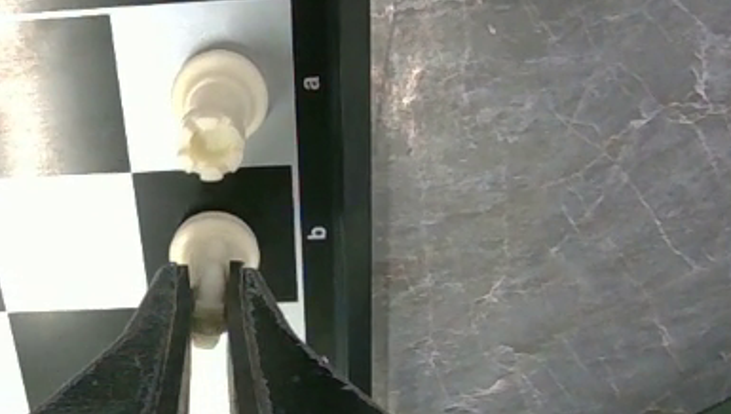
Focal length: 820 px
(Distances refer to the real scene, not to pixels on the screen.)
Euclidean distance pixel (x=674, y=397) to pixel (x=363, y=242):
9.6 cm
range to pixel (x=673, y=149):
18.4 cm
pixel (x=156, y=213) camera depth:
16.0 cm
pixel (x=401, y=181) distance from viewpoint:
18.1 cm
nearer to lens (pixel (x=502, y=310) / pixel (x=363, y=242)):
pixel (x=363, y=242)
sensor-to-pixel (x=618, y=200) distance:
18.9 cm
